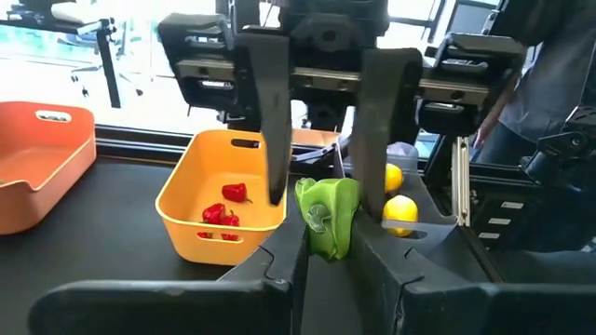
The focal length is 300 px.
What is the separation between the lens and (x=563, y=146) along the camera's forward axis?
0.533m

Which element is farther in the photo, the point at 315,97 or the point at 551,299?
the point at 315,97

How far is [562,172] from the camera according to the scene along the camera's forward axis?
0.560 m

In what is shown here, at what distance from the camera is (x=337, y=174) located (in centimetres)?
45.2

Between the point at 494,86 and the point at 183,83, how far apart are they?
0.163 metres

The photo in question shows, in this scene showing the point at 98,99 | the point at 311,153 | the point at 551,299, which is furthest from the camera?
the point at 98,99

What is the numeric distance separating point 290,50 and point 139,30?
8.698 feet

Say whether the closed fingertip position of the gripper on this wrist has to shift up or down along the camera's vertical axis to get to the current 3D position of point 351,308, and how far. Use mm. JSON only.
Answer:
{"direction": "down", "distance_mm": 133}

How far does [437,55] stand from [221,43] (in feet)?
0.353

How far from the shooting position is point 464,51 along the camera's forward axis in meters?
0.137

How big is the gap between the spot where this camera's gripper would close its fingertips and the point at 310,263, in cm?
27.9

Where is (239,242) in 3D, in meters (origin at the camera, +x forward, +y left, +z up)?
(0.315, 0.064, -0.075)

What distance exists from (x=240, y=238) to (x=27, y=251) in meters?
0.239

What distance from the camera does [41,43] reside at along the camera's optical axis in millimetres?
2468

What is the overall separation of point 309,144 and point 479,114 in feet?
1.417

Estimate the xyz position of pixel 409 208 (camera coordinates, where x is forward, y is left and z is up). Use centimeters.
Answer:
(41.0, -14.8, -5.2)

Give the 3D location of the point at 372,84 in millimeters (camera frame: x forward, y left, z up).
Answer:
(148, -35, 42)

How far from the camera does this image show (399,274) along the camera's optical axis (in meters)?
0.063

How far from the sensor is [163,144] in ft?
1.695

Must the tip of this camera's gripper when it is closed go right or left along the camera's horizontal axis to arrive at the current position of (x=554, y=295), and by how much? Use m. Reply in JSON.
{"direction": "right", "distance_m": 0.019}

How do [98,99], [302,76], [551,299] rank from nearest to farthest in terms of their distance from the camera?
[551,299] < [302,76] < [98,99]

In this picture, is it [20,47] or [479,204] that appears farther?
[20,47]

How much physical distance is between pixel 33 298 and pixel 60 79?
9.562 ft

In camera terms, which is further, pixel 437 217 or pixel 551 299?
pixel 437 217

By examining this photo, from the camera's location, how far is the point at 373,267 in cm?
7.2

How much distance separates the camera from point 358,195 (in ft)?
0.344

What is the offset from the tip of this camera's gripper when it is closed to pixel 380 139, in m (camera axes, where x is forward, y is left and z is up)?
(0.034, -0.028, 0.034)
